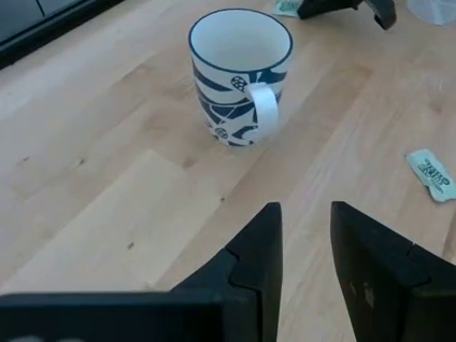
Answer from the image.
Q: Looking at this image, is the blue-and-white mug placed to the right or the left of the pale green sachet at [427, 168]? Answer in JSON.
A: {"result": "left"}
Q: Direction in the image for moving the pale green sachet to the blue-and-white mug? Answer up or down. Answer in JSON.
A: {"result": "up"}
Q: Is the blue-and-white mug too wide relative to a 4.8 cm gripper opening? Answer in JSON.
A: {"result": true}
